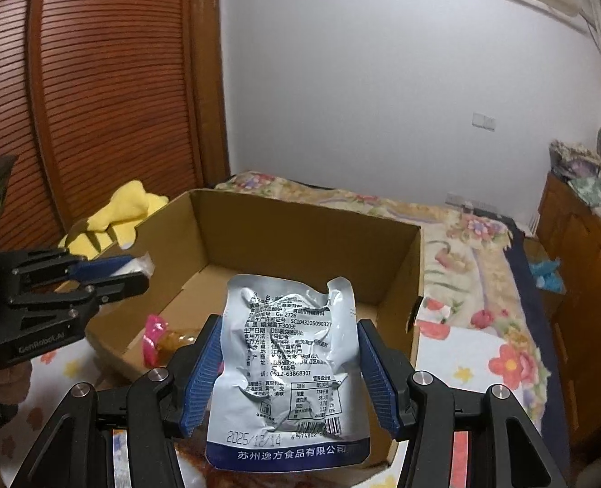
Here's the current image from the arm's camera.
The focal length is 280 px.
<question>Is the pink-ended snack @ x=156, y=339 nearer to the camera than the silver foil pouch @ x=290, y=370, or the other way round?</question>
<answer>It looks like the silver foil pouch is nearer.</answer>
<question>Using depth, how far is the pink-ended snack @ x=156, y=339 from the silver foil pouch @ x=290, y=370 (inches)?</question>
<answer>approx 8.8 inches</answer>
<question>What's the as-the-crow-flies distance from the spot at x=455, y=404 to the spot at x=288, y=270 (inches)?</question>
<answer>I'd say 12.1 inches.</answer>
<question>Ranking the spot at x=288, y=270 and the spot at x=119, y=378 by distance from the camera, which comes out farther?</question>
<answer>It's the spot at x=288, y=270.</answer>
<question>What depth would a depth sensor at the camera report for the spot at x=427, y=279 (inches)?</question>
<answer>I'd say 31.8 inches.</answer>
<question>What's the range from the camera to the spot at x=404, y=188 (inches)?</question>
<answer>It's 74.7 inches away.</answer>
